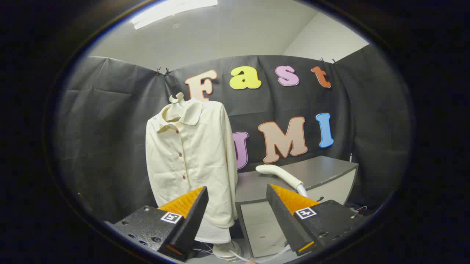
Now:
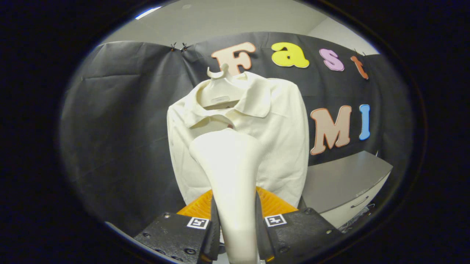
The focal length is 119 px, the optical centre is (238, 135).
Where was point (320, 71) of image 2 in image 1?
[272, 89]
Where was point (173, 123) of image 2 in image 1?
[149, 130]
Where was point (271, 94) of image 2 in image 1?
[202, 111]
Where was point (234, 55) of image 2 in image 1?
[200, 82]
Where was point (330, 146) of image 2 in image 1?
[284, 155]
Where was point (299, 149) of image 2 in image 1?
[216, 144]
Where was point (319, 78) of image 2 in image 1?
[270, 95]
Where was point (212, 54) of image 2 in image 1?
[185, 81]
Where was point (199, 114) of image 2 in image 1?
[162, 123]
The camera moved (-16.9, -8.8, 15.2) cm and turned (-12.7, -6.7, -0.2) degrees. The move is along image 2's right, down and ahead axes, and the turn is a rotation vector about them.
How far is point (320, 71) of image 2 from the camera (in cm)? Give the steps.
In image 1: (272, 89)
Lens distortion: too large to triangulate
Depth by eye: about 46.0 cm
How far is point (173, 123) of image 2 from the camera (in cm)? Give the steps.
In image 1: (149, 130)
Lens distortion: too large to triangulate
Depth by eye: about 31.2 cm
